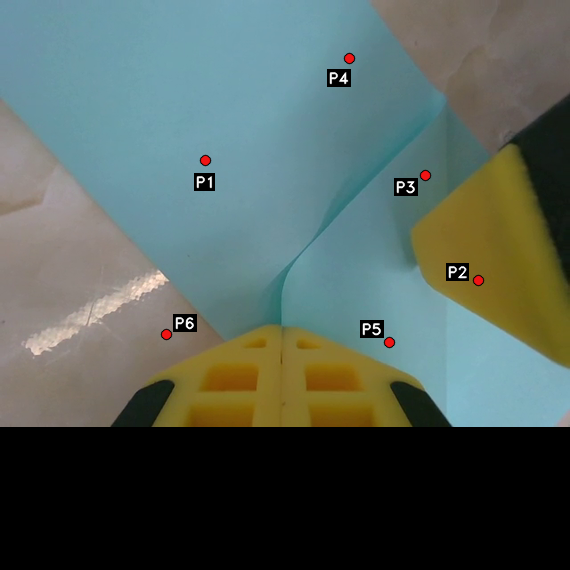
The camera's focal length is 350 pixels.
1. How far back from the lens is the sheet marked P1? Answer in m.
0.096 metres
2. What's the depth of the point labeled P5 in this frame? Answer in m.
0.099 metres
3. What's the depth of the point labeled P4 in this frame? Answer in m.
0.102 metres
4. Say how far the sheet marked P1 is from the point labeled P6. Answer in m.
0.048 metres
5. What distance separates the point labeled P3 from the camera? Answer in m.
0.103 metres
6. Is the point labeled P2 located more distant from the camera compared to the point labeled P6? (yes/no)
no
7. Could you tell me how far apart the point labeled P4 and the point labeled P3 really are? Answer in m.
0.041 metres
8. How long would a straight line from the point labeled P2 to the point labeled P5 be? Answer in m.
0.043 metres
